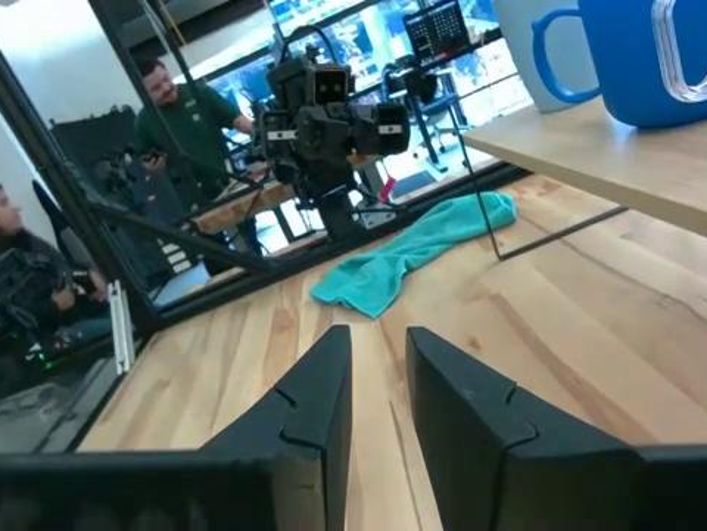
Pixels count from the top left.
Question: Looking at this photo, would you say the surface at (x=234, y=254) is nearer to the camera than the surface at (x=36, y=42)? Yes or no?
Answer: yes

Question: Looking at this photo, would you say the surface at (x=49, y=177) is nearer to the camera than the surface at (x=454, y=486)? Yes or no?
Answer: no

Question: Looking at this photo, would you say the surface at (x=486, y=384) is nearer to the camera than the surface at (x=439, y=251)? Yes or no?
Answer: yes

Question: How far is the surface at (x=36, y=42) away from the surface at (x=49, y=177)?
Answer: about 3601 mm

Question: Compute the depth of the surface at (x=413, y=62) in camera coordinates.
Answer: about 4006 mm

